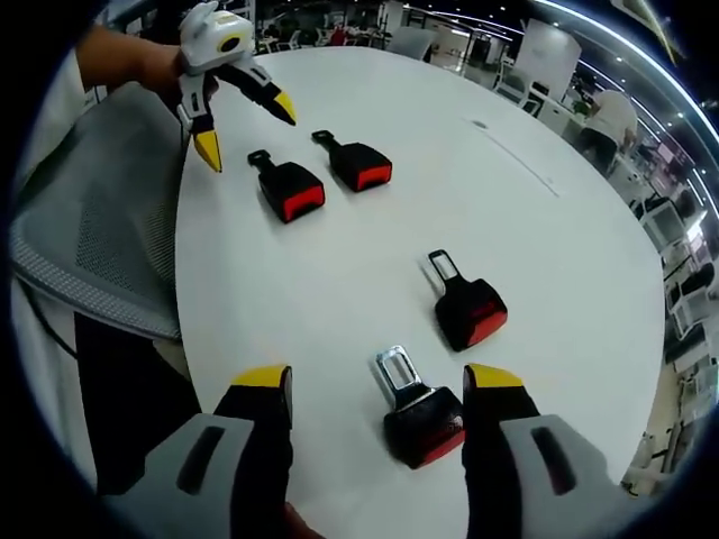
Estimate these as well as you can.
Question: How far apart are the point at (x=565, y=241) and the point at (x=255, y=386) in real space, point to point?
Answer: 44.4 centimeters

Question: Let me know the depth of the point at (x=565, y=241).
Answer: 29.5 centimeters

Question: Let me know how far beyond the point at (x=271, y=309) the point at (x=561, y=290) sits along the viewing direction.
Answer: 5.4 centimeters

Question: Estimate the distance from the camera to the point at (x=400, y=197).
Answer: 27.9 centimeters

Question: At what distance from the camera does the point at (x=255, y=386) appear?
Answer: 8.0 centimeters

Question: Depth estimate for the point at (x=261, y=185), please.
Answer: 24.7 centimeters

